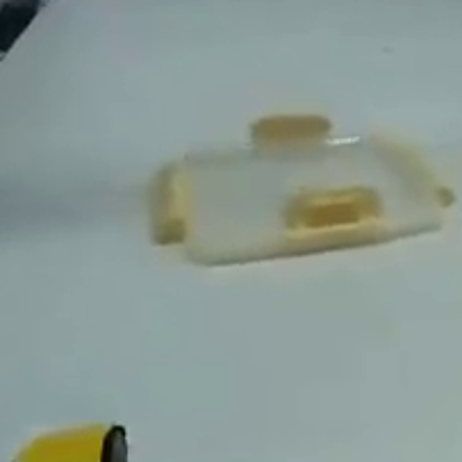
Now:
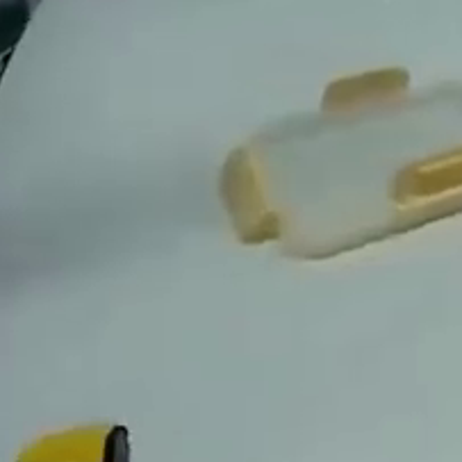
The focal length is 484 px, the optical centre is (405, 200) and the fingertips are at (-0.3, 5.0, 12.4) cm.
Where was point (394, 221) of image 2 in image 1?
[285, 245]
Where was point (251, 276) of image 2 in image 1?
[151, 274]
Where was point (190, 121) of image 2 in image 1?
[138, 137]
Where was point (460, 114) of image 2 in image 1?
[370, 163]
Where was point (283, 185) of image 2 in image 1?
[197, 199]
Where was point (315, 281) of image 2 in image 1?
[206, 286]
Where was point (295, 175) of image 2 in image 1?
[209, 193]
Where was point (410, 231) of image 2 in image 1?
[305, 255]
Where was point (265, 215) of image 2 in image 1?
[172, 221]
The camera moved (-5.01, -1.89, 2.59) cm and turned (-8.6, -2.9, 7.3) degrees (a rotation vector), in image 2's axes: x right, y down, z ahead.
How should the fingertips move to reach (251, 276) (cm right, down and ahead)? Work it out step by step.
Same point in image 1: (151, 274)
Lens distortion: too large to triangulate
Estimated depth ~ 22.8 cm
Right of the camera ~ -7.6 cm
Down from the camera ~ 3.8 cm
Offset = (right, down, depth) - fingertips = (-7.6, 3.8, 22.8) - (-0.3, 5.0, 12.4) = (-7.3, -1.2, 10.4) cm
Is that point where the fingertips would close? no
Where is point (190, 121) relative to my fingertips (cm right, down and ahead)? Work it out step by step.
Same point in image 1: (138, 137)
Lens distortion: too large to triangulate
Estimated depth ~ 31.9 cm
Right of the camera ~ -15.4 cm
Down from the camera ~ -5.6 cm
Offset = (right, down, depth) - fingertips = (-15.4, -5.6, 31.9) - (-0.3, 5.0, 12.4) = (-15.1, -10.6, 19.5) cm
Is that point where the fingertips would close? no
